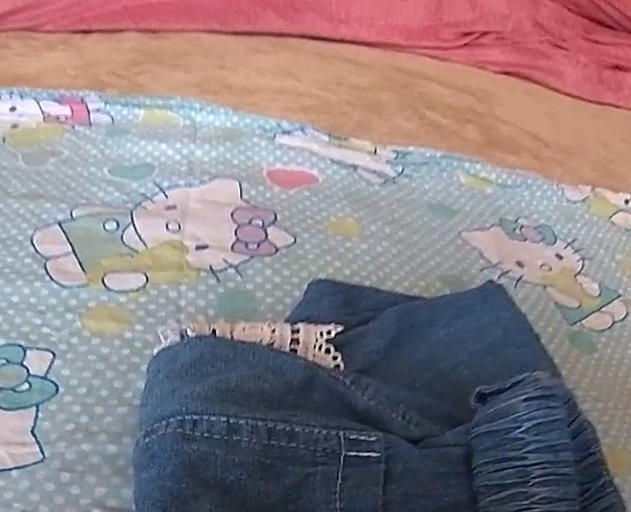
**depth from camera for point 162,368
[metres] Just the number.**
0.197

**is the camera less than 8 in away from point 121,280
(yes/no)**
no

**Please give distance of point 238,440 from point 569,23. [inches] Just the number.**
38.4

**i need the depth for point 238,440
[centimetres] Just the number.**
17.4

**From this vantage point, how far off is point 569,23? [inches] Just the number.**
35.3

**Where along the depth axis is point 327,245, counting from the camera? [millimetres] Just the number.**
325

